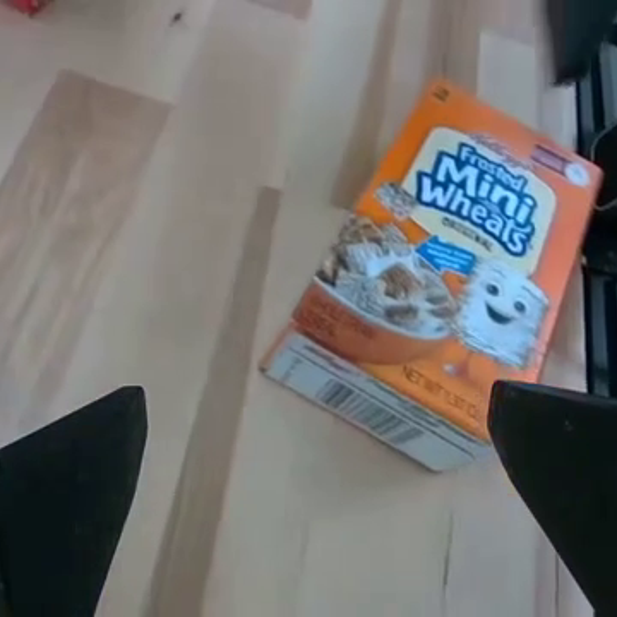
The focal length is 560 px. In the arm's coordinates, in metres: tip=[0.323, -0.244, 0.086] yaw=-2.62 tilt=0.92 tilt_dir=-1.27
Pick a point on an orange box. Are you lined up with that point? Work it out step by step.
Orange box: at (425, 314)
Spot straight below the gripper: (233, 494)
Gap right in the picture ≈ 0.044 m
Gap up in the picture ≈ 0.043 m
Picture right, in the arm's axes = (cos(yaw), sin(yaw)) = (cos(-2.62), sin(-2.62)) = (-0.867, -0.498)
Picture up, in the arm's axes = (-sin(yaw), cos(yaw)) = (0.498, -0.867)
Move = gap right × picture right + gap up × picture up = 0.044 × (-0.867, -0.498) + 0.043 × (0.498, -0.867) = (-0.017, -0.059) m
Goal = tip + move = (0.323, -0.244) + (-0.017, -0.059) = (0.306, -0.303) m
Length of the move = √((-0.017)² + (-0.059)²) = 0.061 m
Lined up (within 0.02 m)? 0.061 ≥ 0.02, so no
